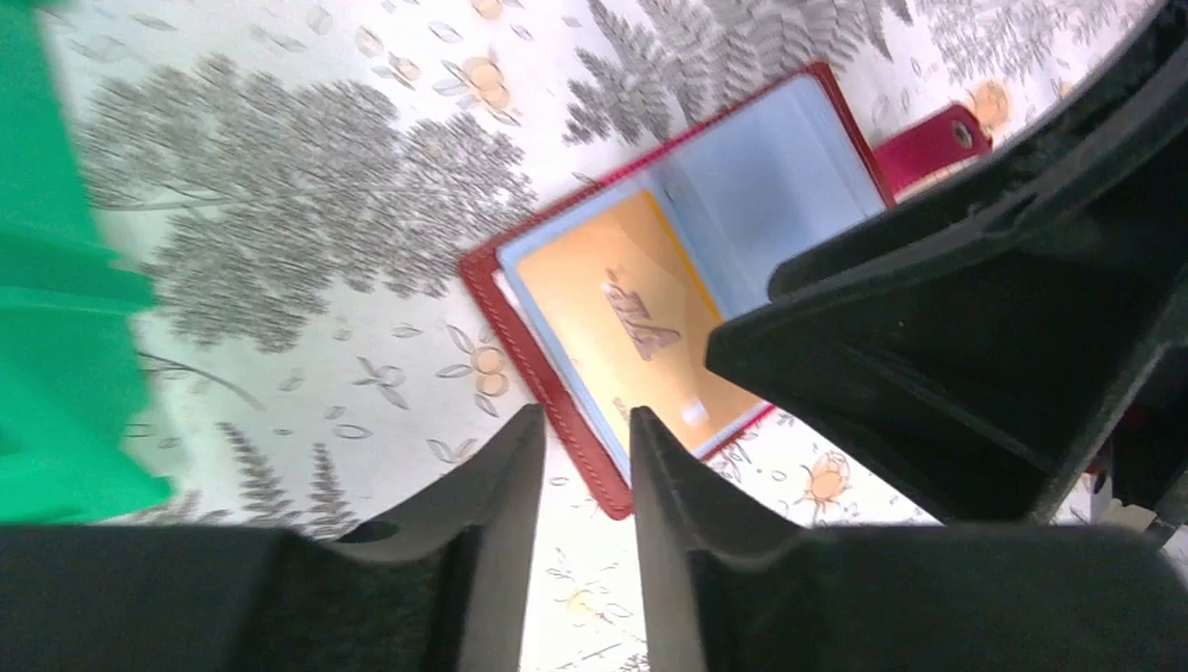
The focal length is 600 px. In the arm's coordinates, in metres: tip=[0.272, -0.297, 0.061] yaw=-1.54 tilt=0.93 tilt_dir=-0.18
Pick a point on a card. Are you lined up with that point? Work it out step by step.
Card: pixel (617, 329)
Spot straight below the gripper: (543, 402)
Offset right in the picture: about 0.023 m
Offset up in the picture: about 0.024 m
Picture right, in the arm's axes = (cos(yaw), sin(yaw)) = (cos(-1.54), sin(-1.54)) = (0.031, -1.000)
Picture up, in the arm's axes = (-sin(yaw), cos(yaw)) = (1.000, 0.031)
Move = offset right * picture right + offset up * picture up = 0.023 * (0.031, -1.000) + 0.024 * (1.000, 0.031) = (0.025, -0.022) m
New position = tip + move = (0.272, -0.297) + (0.025, -0.022) = (0.297, -0.319) m
Length of the move = sqrt(0.025^2 + (-0.022)^2) = 0.033 m
Lined up (within 0.02 m)? 0.033 >= 0.02, so no
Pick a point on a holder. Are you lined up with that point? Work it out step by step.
Holder: pixel (540, 343)
Spot straight below the gripper: (543, 402)
Offset right in the picture: about -0.002 m
Offset up in the picture: about 0.020 m
Picture right, in the arm's axes = (cos(yaw), sin(yaw)) = (cos(-1.54), sin(-1.54)) = (0.031, -1.000)
Picture up, in the arm's axes = (-sin(yaw), cos(yaw)) = (1.000, 0.031)
Move = offset right * picture right + offset up * picture up = -0.002 * (0.031, -1.000) + 0.020 * (1.000, 0.031) = (0.020, 0.003) m
New position = tip + move = (0.272, -0.297) + (0.020, 0.003) = (0.292, -0.294) m
Length of the move = sqrt(0.020^2 + 0.003^2) = 0.02022 m
Lined up (within 0.02 m)? 0.02022 >= 0.02, so no
